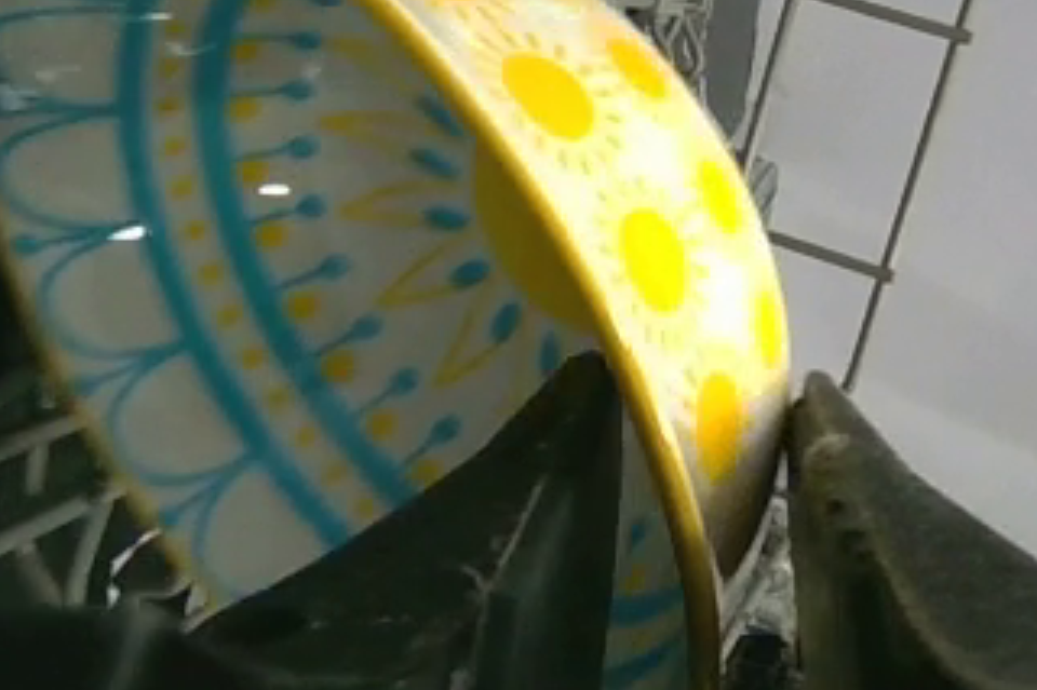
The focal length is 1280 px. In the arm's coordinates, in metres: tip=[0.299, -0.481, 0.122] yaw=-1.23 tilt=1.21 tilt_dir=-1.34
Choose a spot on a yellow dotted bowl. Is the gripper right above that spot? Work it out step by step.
Yellow dotted bowl: pixel (335, 163)
Spot straight below the gripper: (93, 171)
Offset right in the image ≈ 0.016 m
Offset up in the image ≈ -0.007 m
Image right, in the arm's axes = (cos(yaw), sin(yaw)) = (cos(-1.23), sin(-1.23)) = (0.334, -0.942)
Image up, in the arm's axes = (-sin(yaw), cos(yaw)) = (0.942, 0.334)
Move = offset right * image right + offset up * image up = 0.016 * (0.334, -0.942) + (-0.007) * (0.942, 0.334) = (-0.001, -0.017) m
New position = tip + move = (0.299, -0.481) + (-0.001, -0.017) = (0.298, -0.498) m
Distance to move = sqrt((-0.001)^2 + (-0.017)^2) = 0.017 m
Lined up (within 0.02 m)? 0.017 < 0.02, so yes
